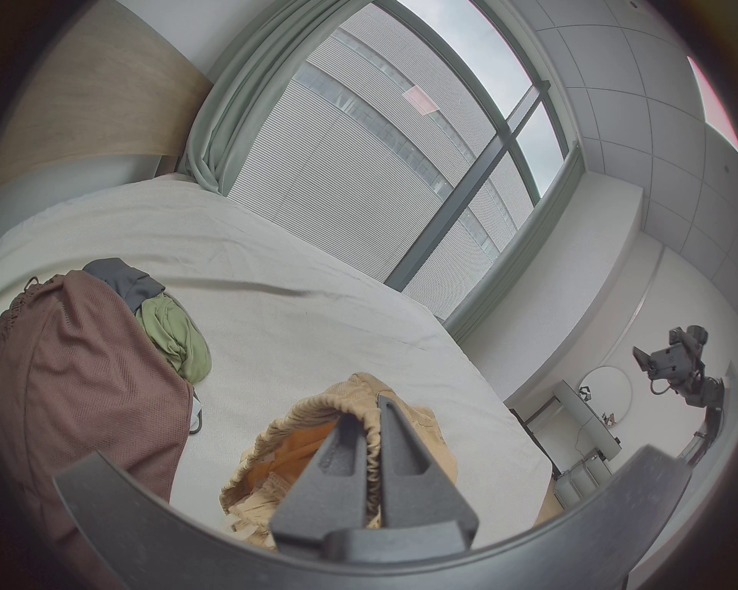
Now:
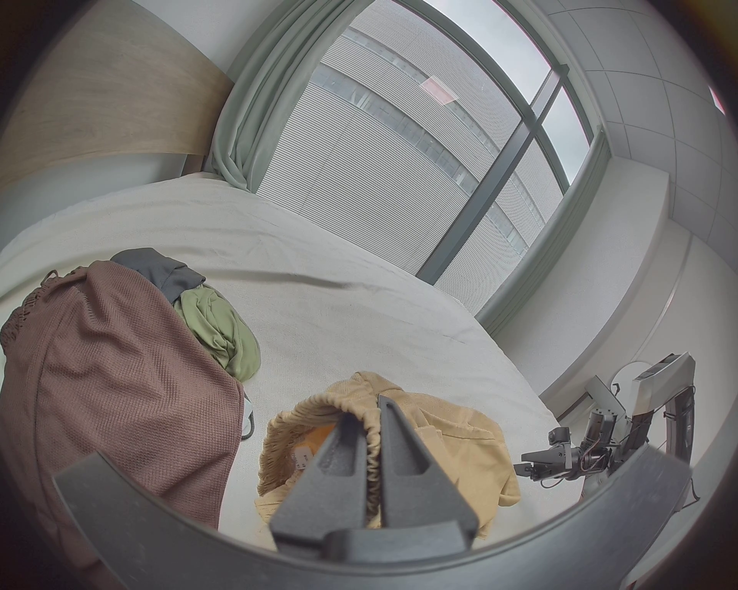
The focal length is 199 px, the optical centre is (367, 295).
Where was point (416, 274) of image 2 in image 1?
[384, 281]
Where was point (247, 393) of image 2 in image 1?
[197, 393]
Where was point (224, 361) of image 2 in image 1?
[177, 364]
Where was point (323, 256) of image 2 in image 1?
[286, 263]
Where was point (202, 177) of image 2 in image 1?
[174, 179]
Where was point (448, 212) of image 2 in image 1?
[418, 221]
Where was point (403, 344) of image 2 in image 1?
[356, 351]
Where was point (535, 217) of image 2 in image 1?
[508, 225]
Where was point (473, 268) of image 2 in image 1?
[441, 276]
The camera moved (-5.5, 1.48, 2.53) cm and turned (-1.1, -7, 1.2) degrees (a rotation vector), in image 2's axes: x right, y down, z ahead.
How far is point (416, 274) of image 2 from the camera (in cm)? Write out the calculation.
Same point in image 1: (384, 281)
Lens distortion: small
With the camera's turn undone = (384, 281) rotated by (1.1, 7, -1.2) degrees = (409, 276)
Shift in x = 409 - 416 = -7 px, too small to triangulate
Depth: about 157.9 cm
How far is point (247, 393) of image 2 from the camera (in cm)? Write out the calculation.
Same point in image 1: (197, 393)
Lens distortion: too large to triangulate
Depth: about 20.5 cm
